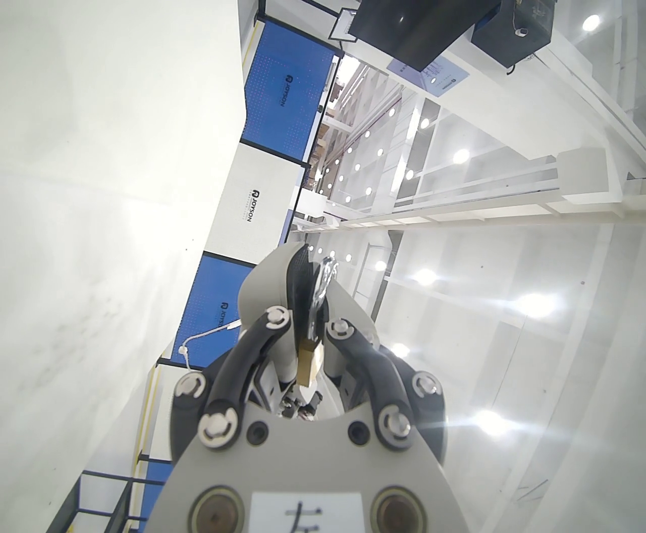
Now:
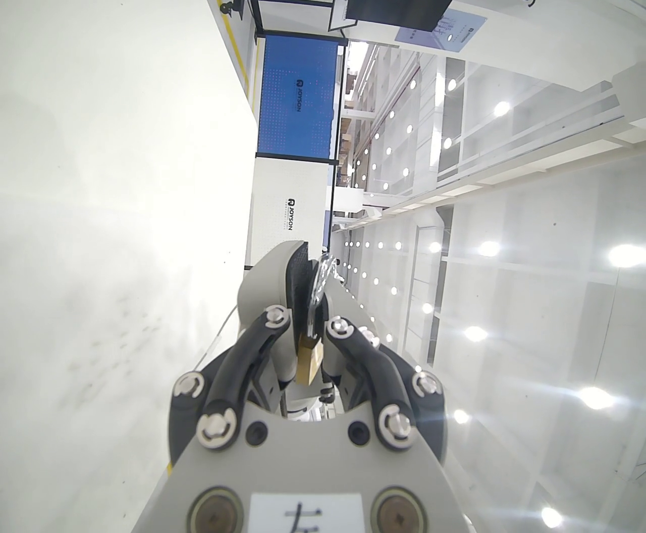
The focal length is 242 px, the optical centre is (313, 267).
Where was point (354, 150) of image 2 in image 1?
[326, 157]
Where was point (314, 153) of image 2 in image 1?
[288, 151]
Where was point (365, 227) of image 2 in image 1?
[321, 233]
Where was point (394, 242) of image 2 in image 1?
[345, 254]
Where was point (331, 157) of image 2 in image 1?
[304, 160]
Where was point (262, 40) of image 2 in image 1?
[261, 24]
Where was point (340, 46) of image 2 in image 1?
[336, 56]
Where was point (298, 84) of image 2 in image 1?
[287, 79]
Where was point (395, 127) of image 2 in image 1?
[368, 147]
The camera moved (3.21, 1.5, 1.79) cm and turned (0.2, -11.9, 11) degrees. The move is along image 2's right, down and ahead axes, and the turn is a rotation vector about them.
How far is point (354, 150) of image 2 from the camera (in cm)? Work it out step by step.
Match in image 1: (326, 157)
Lens distortion: small
With the camera's turn undone = (326, 157) rotated by (-0.2, 11.9, -11) degrees = (355, 150)
Disparity in x = 355 - 354 = 1 px, too small to triangulate
Depth ~ 785.6 cm
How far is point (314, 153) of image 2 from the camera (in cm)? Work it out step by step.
Match in image 1: (288, 151)
Lens distortion: small
With the camera's turn undone = (288, 151) rotated by (-0.2, 11.9, -11) degrees = (317, 155)
Disparity in x = 317 - 314 = 3 px, too small to triangulate
Depth ~ 312.1 cm
